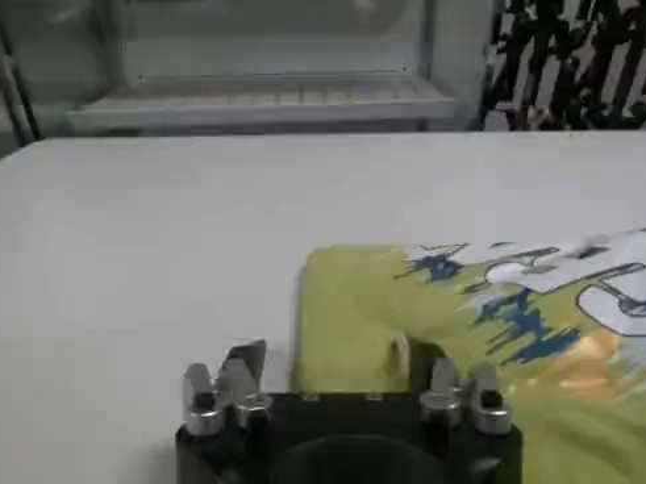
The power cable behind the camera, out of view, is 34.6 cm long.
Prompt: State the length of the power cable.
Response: The power cable is 34.6 cm long.

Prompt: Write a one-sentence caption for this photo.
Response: A robot gripper hovers over a white table beside a yellow-green printed cloth.

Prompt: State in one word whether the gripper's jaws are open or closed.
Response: Open

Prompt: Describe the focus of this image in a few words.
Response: Soft and slightly blurry

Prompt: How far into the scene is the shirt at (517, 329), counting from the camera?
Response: 23.9 cm, roughly.

